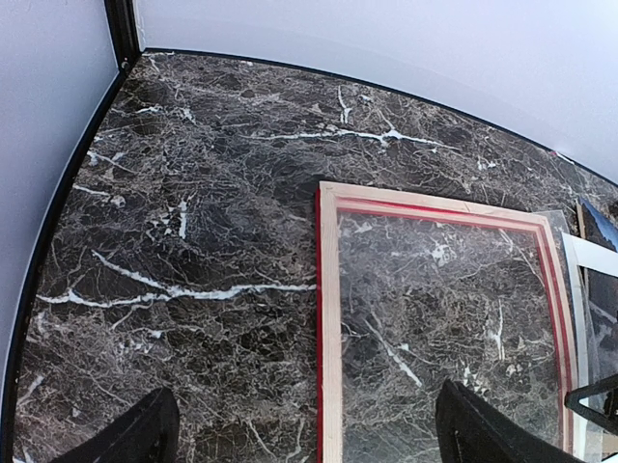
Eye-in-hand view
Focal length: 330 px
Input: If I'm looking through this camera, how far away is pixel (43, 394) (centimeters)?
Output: About 20.2 centimeters
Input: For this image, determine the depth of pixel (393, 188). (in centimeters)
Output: About 35.9 centimeters
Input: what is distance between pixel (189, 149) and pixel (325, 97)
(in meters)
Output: About 0.185 meters
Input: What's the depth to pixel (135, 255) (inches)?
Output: About 10.8 inches
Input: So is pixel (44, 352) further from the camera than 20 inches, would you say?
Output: Nope
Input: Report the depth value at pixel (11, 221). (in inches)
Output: About 9.4 inches
